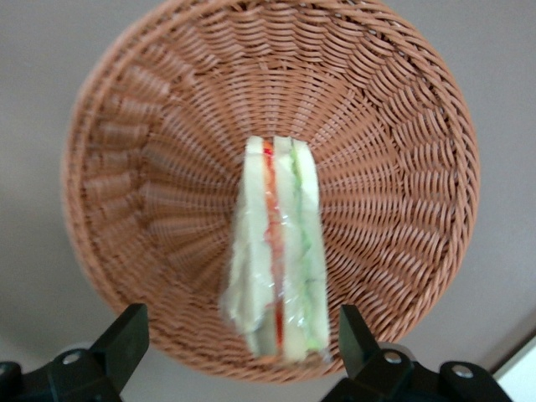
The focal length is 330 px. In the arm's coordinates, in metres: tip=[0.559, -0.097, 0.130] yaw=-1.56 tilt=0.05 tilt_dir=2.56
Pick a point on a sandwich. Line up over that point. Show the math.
Sandwich: at (277, 268)
Where the gripper would land: (248, 296)
Error right in the picture ≈ 0.016 m
Error up in the picture ≈ 0.014 m
Picture right, in the arm's axes = (cos(yaw), sin(yaw)) = (cos(-1.56), sin(-1.56)) = (0.011, -1.000)
Picture up, in the arm's axes = (-sin(yaw), cos(yaw)) = (1.000, 0.011)
Move = error right × picture right + error up × picture up = 0.016 × (0.011, -1.000) + 0.014 × (1.000, 0.011) = (0.014, -0.016) m
New position = tip + move = (0.559, -0.097) + (0.014, -0.016) = (0.573, -0.113) m
Length of the move = √(0.014² + (-0.016)²) = 0.021 m
Lined up before moving (within 0.02 m)? 0.021 ≥ 0.02, so no
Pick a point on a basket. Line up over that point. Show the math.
Basket: at (385, 126)
Where the gripper would land: (248, 296)
Error right in the picture ≈ 0.102 m
Error up in the picture ≈ 0.092 m
Picture right, in the arm's axes = (cos(yaw), sin(yaw)) = (cos(-1.56), sin(-1.56)) = (0.011, -1.000)
Picture up, in the arm's axes = (-sin(yaw), cos(yaw)) = (1.000, 0.011)
Move = error right × picture right + error up × picture up = 0.102 × (0.011, -1.000) + 0.092 × (1.000, 0.011) = (0.093, -0.101) m
New position = tip + move = (0.559, -0.097) + (0.093, -0.101) = (0.652, -0.198) m
Length of the move = √(0.093² + (-0.101)²) = 0.137 m
Lined up before moving (within 0.02 m)? 0.137 ≥ 0.02, so no
